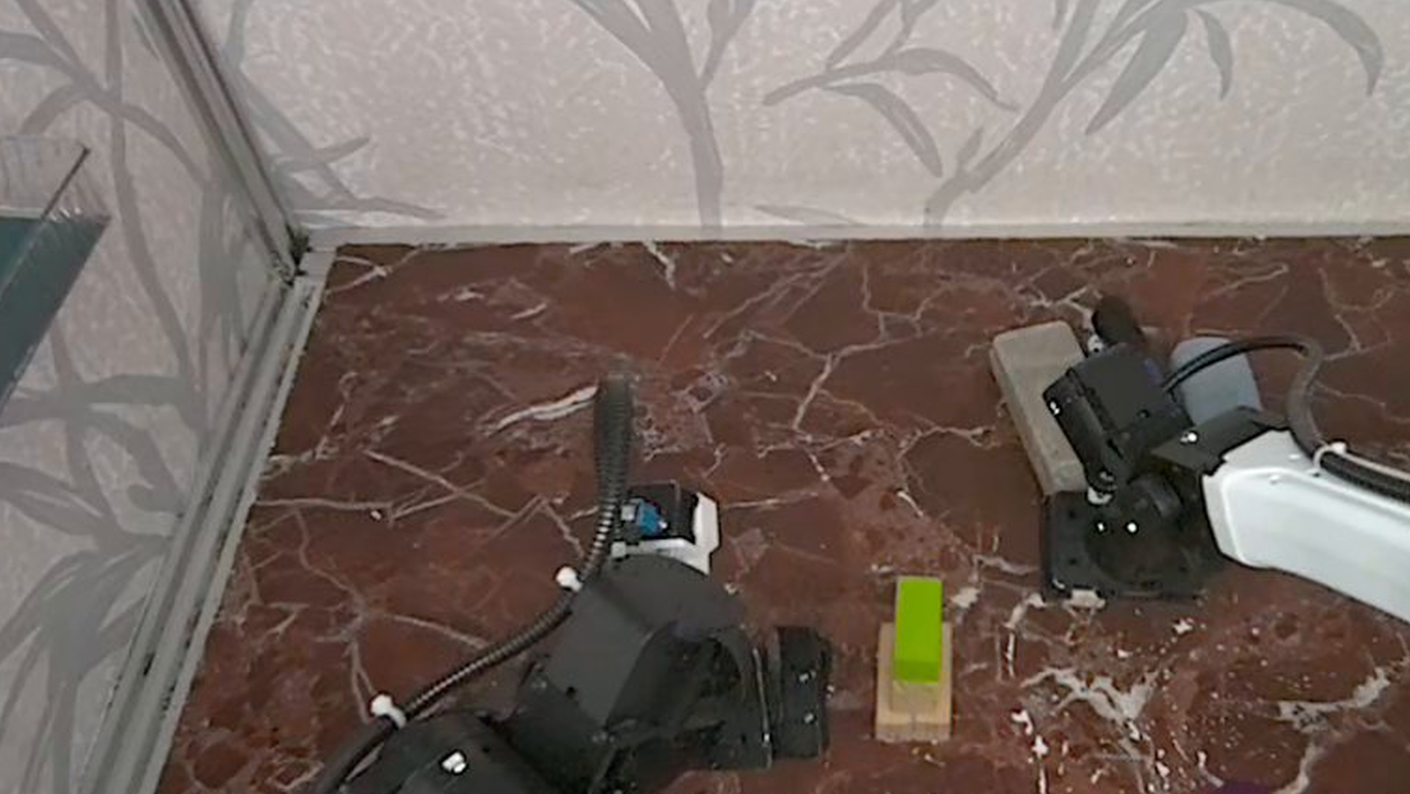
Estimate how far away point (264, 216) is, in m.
1.240
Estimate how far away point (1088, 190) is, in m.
1.250
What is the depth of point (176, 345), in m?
1.122
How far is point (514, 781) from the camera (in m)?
0.547
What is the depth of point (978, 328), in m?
1.175
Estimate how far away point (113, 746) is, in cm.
98.7
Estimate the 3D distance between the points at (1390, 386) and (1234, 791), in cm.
39.6
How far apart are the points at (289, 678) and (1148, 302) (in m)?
0.745
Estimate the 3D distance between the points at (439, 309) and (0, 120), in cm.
36.7
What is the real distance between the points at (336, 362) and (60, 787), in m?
0.372
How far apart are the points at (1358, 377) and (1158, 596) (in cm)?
36.0
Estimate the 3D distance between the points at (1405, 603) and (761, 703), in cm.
30.8
